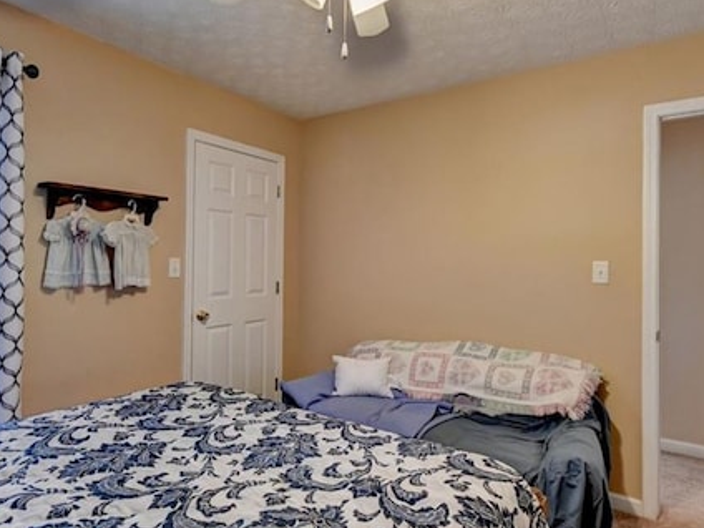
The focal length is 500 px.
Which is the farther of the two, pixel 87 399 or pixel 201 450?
pixel 87 399

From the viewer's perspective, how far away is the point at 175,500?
45.2 inches

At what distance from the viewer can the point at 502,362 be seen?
2.79m

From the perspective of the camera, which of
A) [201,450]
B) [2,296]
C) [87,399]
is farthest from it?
[87,399]

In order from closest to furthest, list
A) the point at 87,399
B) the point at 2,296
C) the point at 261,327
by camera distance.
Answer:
the point at 2,296 → the point at 87,399 → the point at 261,327

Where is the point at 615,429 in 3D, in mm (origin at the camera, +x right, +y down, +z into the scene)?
(1362, 854, 2705)

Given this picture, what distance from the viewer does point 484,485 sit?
4.15ft

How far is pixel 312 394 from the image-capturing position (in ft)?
9.37

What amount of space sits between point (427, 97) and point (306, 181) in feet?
3.76

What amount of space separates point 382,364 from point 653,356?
1385 mm

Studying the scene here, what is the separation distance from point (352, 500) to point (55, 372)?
1857 mm

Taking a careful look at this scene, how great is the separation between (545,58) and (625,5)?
1.87ft

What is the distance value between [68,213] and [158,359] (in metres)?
0.97

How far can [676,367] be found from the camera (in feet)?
11.6

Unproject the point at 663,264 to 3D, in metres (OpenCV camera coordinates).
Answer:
(2.16, 0.00, 3.59)

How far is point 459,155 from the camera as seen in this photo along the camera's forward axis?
10.4ft

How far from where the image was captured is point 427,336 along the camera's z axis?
3288mm

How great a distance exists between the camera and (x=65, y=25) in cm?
230

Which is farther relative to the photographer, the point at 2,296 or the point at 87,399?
the point at 87,399

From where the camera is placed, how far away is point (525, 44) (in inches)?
100

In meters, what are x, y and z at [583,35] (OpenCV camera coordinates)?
(1.14, -1.13, 2.47)

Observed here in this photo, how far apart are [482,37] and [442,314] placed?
5.41 feet

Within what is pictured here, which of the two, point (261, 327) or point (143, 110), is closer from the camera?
point (143, 110)
